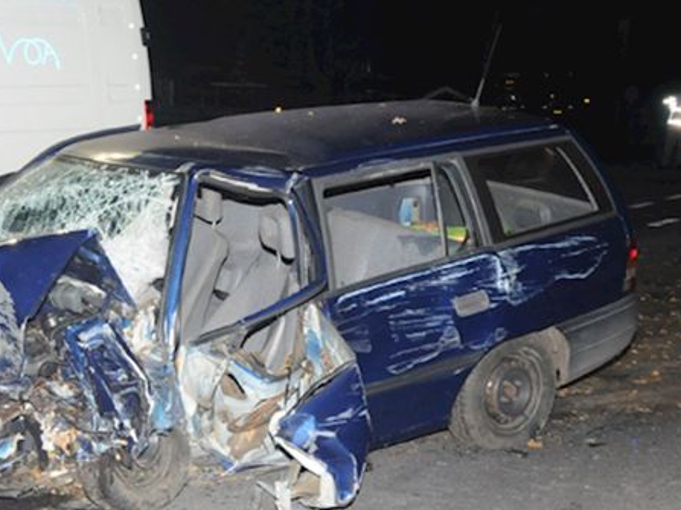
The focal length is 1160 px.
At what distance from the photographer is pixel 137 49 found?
10204 mm

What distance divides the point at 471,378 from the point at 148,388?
1858mm

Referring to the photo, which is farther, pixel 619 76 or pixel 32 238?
pixel 619 76

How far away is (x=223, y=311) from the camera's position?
563cm

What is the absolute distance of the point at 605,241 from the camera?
6.33 metres

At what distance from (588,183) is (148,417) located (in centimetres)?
297

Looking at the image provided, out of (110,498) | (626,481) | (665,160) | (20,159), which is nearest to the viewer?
(110,498)

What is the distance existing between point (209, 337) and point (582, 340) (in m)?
2.31

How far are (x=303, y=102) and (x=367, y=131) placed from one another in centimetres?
2864

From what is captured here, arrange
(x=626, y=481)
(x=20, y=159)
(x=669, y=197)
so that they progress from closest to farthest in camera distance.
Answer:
(x=626, y=481) < (x=20, y=159) < (x=669, y=197)

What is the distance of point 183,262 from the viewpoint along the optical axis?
15.7 ft

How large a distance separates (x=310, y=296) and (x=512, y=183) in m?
2.03

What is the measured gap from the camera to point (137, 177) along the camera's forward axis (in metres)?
5.28

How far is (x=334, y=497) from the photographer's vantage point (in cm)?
467

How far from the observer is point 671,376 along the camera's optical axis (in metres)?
7.44

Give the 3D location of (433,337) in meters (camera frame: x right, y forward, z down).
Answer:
(0.41, 5.39, 0.37)

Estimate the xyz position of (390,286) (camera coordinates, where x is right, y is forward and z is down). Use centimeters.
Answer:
(21, 522, 14)

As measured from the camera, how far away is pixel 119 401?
4.39m

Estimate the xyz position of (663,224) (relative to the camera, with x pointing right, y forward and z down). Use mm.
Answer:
(3712, 14311, -357)

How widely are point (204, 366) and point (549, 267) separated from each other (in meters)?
1.99

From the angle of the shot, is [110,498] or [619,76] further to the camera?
[619,76]

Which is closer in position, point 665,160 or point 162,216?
point 162,216

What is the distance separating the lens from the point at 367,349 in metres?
5.08
